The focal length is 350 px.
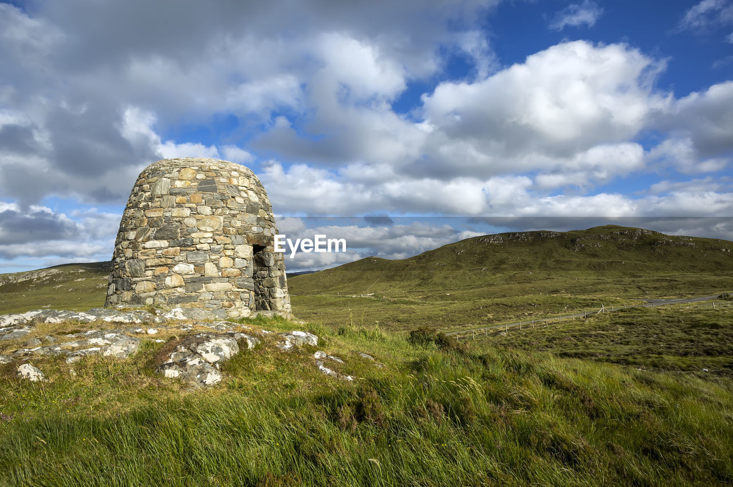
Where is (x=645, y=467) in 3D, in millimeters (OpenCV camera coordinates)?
(2185, 1761, 2723)

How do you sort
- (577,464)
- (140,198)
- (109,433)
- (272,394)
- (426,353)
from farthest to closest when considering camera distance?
1. (140,198)
2. (426,353)
3. (272,394)
4. (109,433)
5. (577,464)

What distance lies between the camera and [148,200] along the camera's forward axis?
39.0 feet

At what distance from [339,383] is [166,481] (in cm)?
357

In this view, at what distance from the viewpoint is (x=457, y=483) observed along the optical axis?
253 cm

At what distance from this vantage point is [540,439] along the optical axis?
3.07 m

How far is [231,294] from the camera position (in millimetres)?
11836

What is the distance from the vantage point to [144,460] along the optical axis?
2.90 metres

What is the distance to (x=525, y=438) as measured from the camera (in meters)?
3.11

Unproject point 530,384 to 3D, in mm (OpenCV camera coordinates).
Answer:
(2064, 1780, 4367)

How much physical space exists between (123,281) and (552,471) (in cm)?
1306

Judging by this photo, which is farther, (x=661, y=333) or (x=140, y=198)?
(x=661, y=333)

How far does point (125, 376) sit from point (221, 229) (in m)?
6.92

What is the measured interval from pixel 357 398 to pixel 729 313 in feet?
154

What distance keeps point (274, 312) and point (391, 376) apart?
8.84 meters

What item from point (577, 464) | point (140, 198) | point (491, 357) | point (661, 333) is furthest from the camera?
point (661, 333)

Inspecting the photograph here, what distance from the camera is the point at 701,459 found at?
9.48 feet

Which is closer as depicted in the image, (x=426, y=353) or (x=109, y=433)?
(x=109, y=433)

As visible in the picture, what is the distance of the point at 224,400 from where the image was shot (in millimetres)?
4211

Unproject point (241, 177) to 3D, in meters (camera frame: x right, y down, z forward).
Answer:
(-4.75, -2.51, 13.24)

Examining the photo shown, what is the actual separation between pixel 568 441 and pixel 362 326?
37.8 ft

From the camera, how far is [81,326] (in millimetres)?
7516

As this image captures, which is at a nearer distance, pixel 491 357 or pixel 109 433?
pixel 109 433
